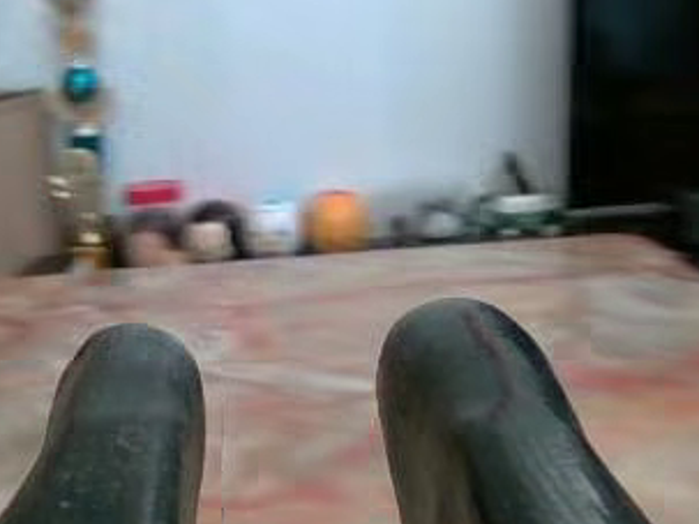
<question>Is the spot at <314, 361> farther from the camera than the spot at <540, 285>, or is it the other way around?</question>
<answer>The spot at <540, 285>, it's more distant.</answer>
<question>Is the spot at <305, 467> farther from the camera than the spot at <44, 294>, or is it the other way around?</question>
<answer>The spot at <44, 294>, it's more distant.</answer>
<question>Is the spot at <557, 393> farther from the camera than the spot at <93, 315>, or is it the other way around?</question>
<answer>The spot at <93, 315>, it's more distant.</answer>
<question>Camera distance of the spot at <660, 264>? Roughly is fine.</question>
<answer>The spot at <660, 264> sits about 90cm away.</answer>
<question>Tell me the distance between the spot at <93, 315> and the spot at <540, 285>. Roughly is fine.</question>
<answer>Around 41cm, point to point.</answer>
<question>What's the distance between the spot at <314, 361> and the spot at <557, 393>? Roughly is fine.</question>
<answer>Estimated: 60cm.</answer>
